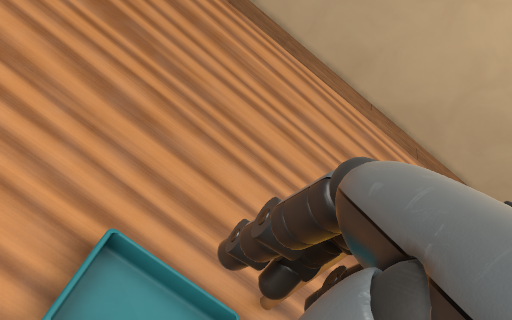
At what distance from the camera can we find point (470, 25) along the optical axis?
9.537ft

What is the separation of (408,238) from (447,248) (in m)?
0.011

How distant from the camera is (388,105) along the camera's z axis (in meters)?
3.304

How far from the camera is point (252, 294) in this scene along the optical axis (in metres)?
0.524

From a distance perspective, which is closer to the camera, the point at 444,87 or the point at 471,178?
the point at 444,87

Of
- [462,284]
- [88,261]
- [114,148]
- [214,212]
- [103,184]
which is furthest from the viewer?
[214,212]

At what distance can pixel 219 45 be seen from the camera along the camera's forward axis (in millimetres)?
823

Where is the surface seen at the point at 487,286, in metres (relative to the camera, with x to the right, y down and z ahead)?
(0.033, 0.018, 0.069)

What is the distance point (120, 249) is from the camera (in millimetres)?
443

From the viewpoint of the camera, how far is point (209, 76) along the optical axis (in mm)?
743

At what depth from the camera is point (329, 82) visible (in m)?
3.105

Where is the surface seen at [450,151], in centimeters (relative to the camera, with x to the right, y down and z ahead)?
(135.8, -5.9, 338.3)

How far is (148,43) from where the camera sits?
2.287 ft

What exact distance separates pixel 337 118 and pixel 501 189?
299.4cm

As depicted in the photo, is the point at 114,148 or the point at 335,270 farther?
the point at 114,148

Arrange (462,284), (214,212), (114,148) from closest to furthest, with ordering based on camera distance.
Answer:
(462,284), (114,148), (214,212)

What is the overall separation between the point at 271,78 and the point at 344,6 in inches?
92.79

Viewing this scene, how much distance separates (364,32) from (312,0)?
1.268 feet

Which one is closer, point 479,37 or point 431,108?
point 479,37

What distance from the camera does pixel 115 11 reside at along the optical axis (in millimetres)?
696

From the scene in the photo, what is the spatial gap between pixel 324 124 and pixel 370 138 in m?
0.137

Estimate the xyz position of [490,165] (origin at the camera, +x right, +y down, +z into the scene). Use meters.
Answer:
(1.631, 0.038, 3.371)

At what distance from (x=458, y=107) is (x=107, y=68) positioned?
301.4 centimetres
